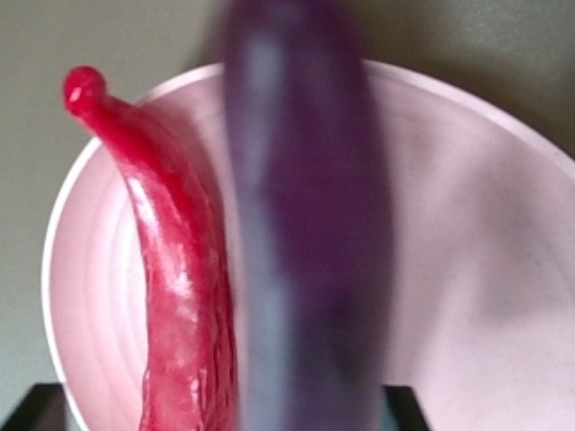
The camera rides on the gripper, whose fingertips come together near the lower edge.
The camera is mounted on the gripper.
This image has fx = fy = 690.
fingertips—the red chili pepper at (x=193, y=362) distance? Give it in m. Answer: 0.05 m away.
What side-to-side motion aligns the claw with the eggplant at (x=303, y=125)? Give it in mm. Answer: I'd say 18 mm right.
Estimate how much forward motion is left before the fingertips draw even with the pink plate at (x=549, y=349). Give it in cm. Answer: Around 3 cm forward.
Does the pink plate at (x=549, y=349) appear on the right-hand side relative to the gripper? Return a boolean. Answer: true
